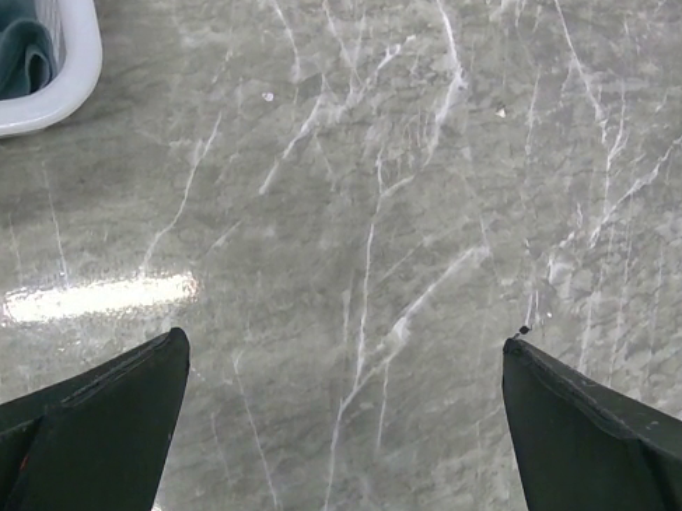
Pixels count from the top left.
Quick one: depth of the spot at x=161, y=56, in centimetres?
36.0
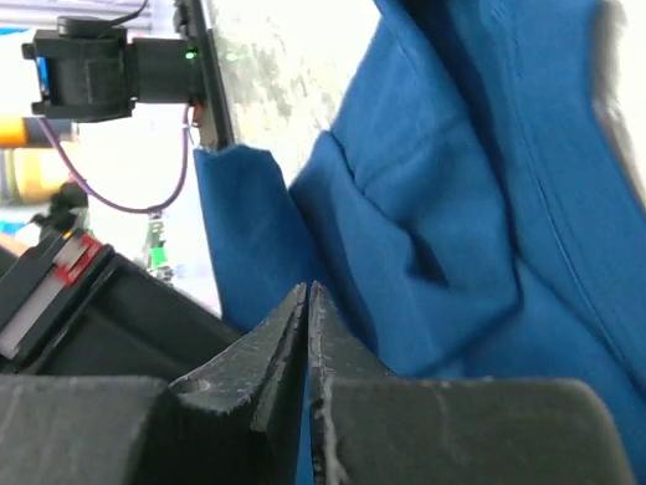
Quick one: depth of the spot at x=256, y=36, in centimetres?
35.1
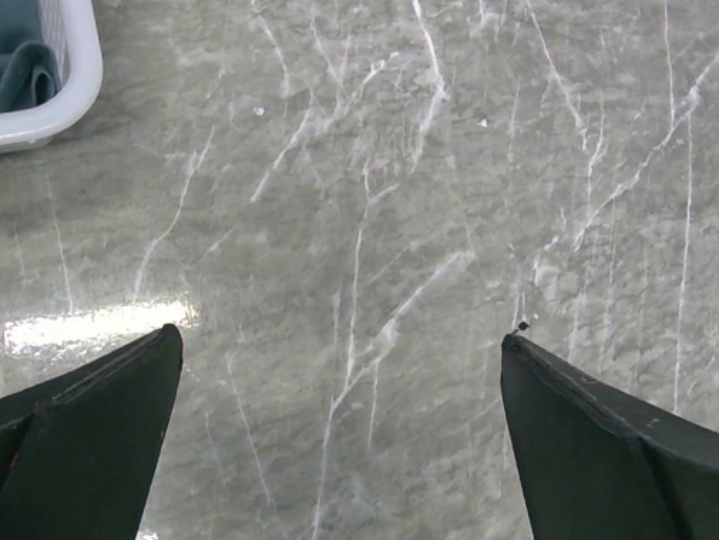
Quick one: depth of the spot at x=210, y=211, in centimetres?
37.3
